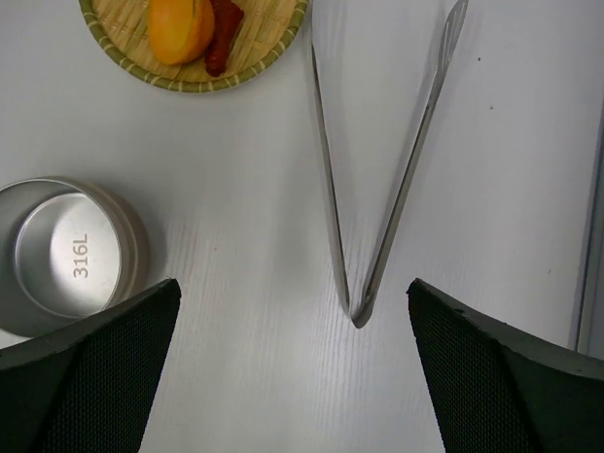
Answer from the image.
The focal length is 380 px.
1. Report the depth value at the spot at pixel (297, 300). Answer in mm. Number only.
314
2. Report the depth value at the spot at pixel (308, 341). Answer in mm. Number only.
314
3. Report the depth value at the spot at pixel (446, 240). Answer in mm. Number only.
321
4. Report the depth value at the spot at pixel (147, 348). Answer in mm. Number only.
116
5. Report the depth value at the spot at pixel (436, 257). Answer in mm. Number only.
320
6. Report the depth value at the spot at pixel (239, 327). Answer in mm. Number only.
311
